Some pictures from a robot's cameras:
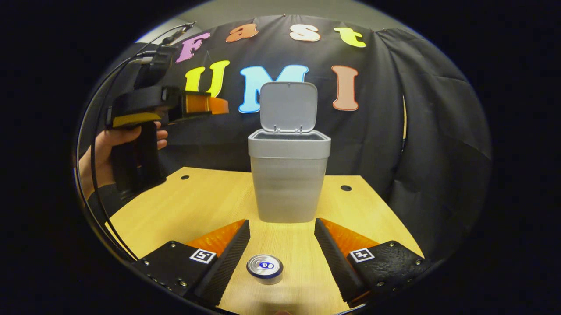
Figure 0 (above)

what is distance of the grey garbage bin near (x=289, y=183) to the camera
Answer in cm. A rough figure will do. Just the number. 32
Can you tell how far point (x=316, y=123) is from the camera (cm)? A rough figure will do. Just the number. 68
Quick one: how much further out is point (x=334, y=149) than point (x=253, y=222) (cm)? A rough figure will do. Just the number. 36
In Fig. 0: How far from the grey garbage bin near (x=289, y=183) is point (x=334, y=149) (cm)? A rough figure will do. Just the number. 51
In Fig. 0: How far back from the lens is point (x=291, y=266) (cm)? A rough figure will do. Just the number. 23
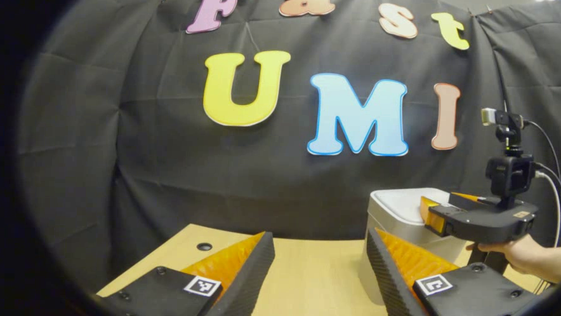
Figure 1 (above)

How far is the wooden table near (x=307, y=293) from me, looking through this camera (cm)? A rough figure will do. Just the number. 44
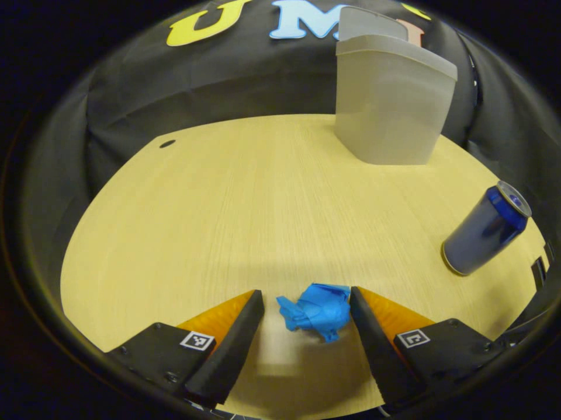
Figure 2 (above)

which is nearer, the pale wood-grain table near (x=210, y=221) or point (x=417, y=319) point (x=417, y=319)
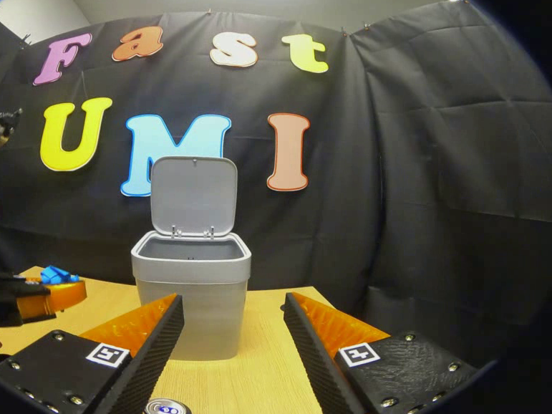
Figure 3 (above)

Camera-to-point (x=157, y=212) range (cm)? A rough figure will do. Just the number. 45
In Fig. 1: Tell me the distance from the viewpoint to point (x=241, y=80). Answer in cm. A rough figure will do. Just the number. 71
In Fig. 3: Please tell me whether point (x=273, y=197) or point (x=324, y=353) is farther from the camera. point (x=273, y=197)
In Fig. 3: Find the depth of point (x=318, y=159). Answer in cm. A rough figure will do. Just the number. 83
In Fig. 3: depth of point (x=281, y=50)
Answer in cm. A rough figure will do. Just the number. 75
